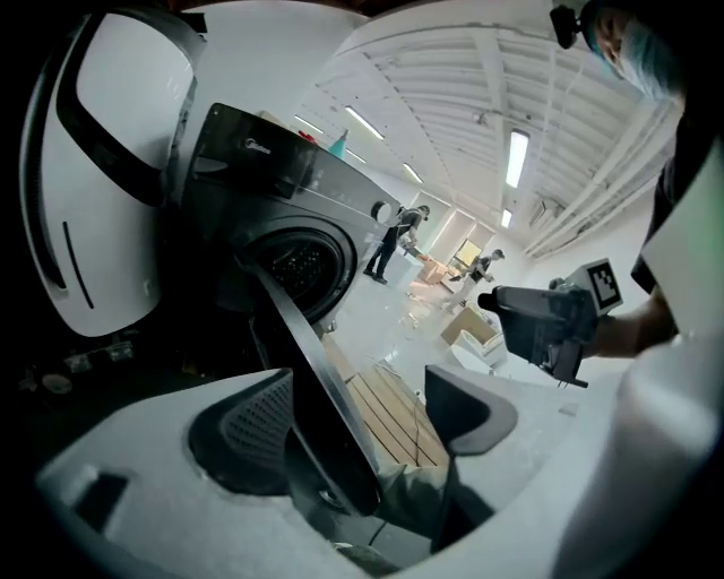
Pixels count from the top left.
**i need the depth for the spot at pixel (x=445, y=286)
A rough figure will do.**
562 cm

**Distance of the spot at pixel (x=208, y=219) from the lens? A rough figure will do.**
25 cm

**The spot at pixel (x=410, y=441) and the spot at pixel (x=511, y=365): which one is nearer to the camera?**
The spot at pixel (x=410, y=441)

**Check whether the distance from the camera to the spot at pixel (x=360, y=305) is below 100 cm.**
No

**How far from the camera would you say the spot at pixel (x=491, y=173) is? A rough figure will do.**
251 cm

**Determine the distance from the spot at pixel (x=360, y=305) to the spot at pixel (x=511, y=365). A rough figure will do.**
186 cm

